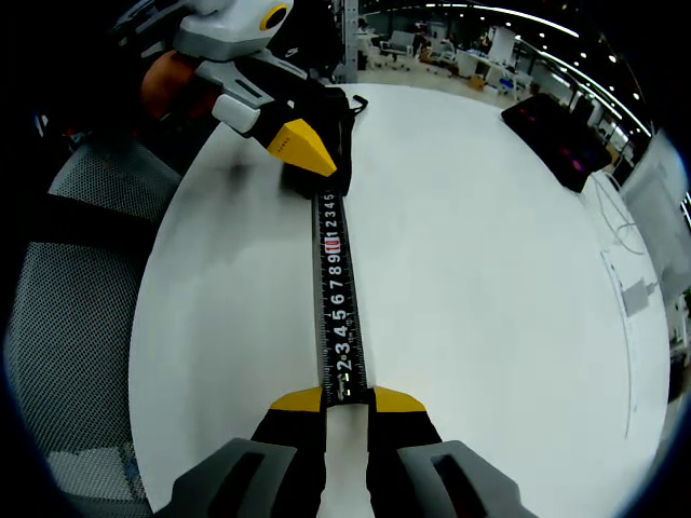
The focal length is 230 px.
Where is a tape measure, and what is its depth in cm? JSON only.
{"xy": [343, 377], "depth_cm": 10.9}
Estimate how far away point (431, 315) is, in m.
0.145
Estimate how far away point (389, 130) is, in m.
0.248
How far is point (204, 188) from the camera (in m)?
0.217
